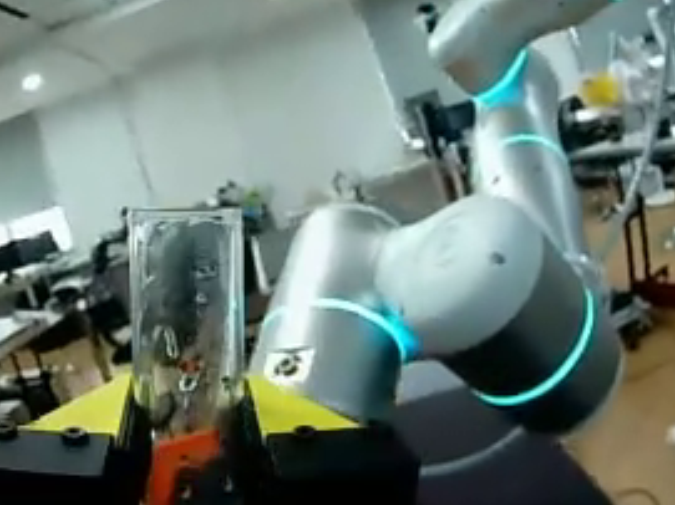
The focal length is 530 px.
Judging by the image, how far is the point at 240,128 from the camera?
196.70 inches

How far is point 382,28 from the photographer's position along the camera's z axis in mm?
5032

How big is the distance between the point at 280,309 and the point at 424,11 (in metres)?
2.10

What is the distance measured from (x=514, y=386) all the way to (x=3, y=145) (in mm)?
6007

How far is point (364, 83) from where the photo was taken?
5.09m

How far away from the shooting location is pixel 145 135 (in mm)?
4957

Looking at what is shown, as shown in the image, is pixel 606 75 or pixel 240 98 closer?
pixel 606 75

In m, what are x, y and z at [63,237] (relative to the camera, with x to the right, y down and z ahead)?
(-2.838, -0.112, 5.012)

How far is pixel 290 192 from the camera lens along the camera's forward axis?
201.53 inches

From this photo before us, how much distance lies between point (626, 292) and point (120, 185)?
463.5cm

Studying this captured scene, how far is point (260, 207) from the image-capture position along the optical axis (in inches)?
172.36

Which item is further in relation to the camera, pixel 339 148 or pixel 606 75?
pixel 339 148

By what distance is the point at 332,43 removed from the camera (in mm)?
4993

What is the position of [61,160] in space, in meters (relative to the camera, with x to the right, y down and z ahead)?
(-2.871, -0.942, 4.941)

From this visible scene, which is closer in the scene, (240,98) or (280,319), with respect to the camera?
(280,319)

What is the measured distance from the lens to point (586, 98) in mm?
4546

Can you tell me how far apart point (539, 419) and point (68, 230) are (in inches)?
220.04

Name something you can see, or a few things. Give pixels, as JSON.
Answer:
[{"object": "test tube", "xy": [185, 478]}]
